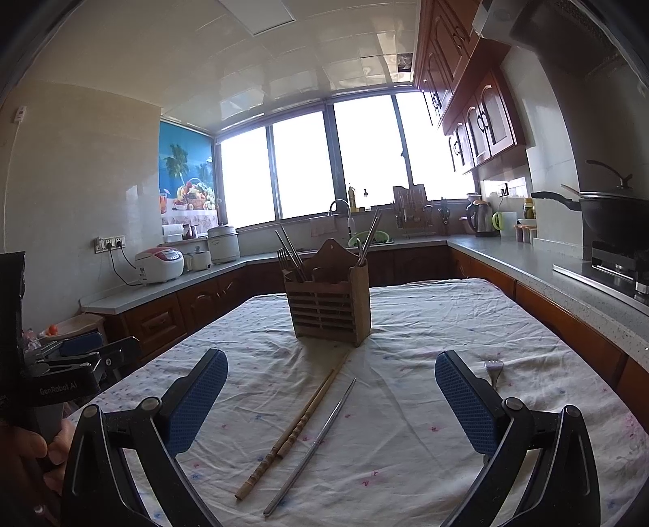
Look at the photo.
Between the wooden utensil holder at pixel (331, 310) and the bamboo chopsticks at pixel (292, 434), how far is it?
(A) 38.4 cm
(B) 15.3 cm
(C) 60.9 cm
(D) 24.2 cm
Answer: D
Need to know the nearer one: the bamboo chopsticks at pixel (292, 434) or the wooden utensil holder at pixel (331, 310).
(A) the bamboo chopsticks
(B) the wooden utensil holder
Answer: A
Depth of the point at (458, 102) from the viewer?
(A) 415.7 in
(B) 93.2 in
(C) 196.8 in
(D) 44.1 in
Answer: D
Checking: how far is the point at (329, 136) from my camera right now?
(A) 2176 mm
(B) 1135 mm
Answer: A
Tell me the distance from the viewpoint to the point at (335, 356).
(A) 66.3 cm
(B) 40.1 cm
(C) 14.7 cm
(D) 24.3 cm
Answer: B
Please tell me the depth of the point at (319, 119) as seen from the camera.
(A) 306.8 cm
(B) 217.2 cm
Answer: B
